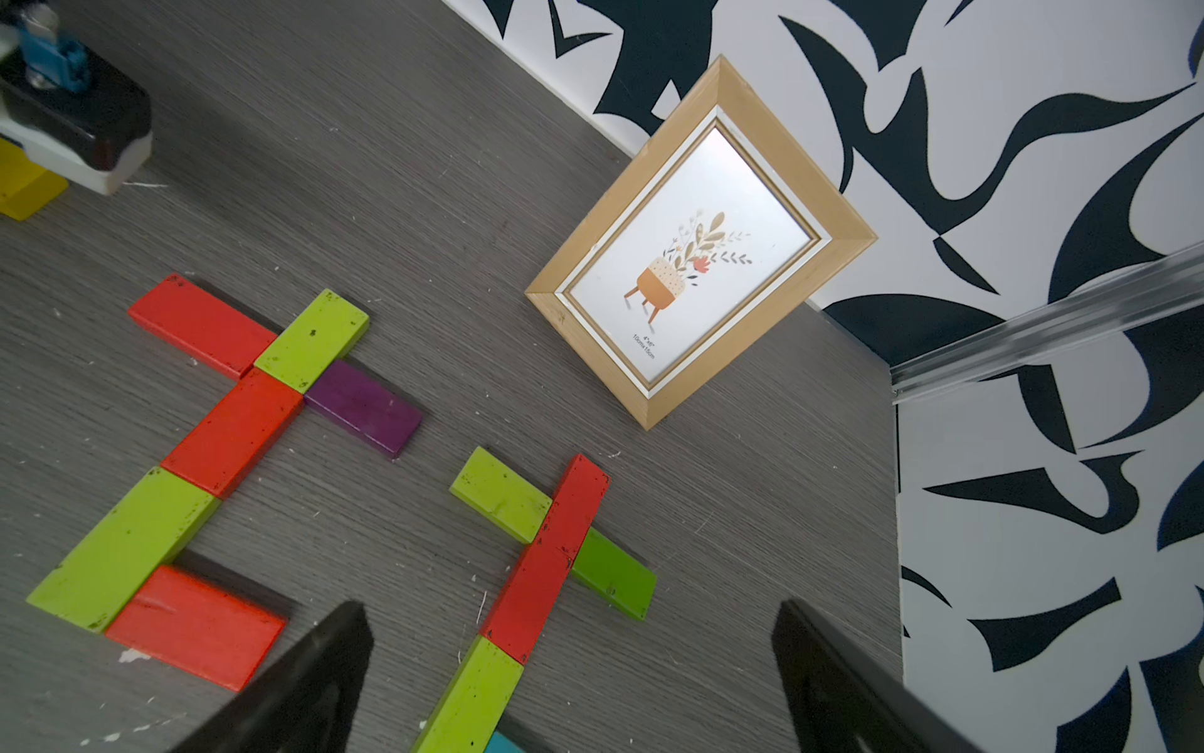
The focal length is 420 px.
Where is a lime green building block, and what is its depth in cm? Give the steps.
Position in the image: (458, 730)
Opposite edges: (444, 692), (497, 722)
Size in the image = sqrt((497 - 444)^2 + (722 - 692)^2) = 61 px
Physical size ≈ 3.1 cm
Distance from the camera = focal length * physical size / size in the image = 420 * 3.1 / 61 = 21.3 cm
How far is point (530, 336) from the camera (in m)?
0.33
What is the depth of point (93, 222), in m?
0.24
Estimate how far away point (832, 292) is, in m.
0.54
